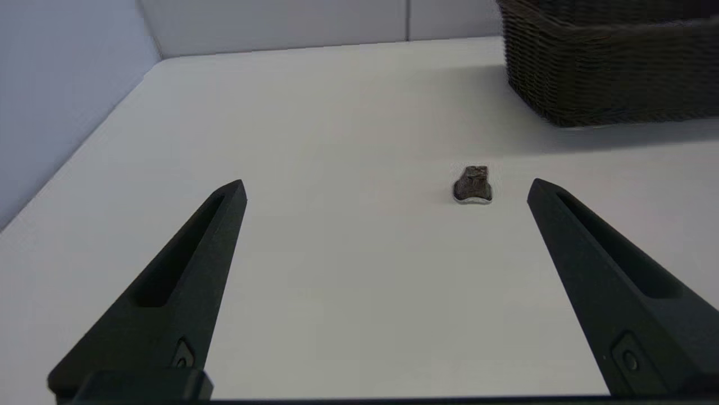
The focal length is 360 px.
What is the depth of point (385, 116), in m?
0.424
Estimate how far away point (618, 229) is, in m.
0.280
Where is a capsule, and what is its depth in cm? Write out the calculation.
Location: (472, 183)
Endpoints: (453, 184), (490, 184)
Size in the image = 490 − 453 = 37 px
True size ≈ 3.1 cm
Depth = focal length × true size / size in the image = 360 × 3.1 / 37 = 30.2 cm
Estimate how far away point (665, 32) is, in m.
0.294
